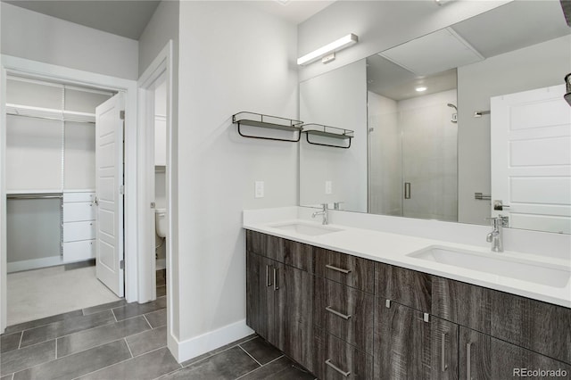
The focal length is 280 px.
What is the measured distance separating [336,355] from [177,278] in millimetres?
1116

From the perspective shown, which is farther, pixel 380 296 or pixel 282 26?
pixel 282 26

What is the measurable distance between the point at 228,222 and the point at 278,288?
24.1 inches

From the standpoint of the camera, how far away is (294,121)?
8.20 feet

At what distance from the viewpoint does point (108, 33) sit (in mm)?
2658

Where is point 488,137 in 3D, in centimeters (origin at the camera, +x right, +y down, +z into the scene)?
(106, -27, 149)

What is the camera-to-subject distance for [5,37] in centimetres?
221

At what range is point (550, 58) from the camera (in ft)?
4.26

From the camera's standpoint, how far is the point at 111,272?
3.04m

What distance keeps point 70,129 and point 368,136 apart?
423 centimetres

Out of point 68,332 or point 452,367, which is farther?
point 68,332

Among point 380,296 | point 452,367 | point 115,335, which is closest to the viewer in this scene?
point 452,367

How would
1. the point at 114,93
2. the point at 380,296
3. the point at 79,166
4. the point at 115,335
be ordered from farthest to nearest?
the point at 79,166 > the point at 114,93 > the point at 115,335 > the point at 380,296

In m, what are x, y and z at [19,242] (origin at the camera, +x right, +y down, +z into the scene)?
(-3.50, 0.69, 3.74)

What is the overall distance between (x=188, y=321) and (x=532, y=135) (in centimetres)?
224

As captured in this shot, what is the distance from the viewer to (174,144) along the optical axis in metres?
1.94

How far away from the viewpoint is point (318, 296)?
5.26ft

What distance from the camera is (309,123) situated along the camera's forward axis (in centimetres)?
249

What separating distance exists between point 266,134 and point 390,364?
1758 mm

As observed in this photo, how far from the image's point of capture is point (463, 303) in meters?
1.04

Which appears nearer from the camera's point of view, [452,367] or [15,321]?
[452,367]

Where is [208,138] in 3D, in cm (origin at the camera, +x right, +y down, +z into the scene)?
(-55, -36, 202)

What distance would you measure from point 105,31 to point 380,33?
245 centimetres
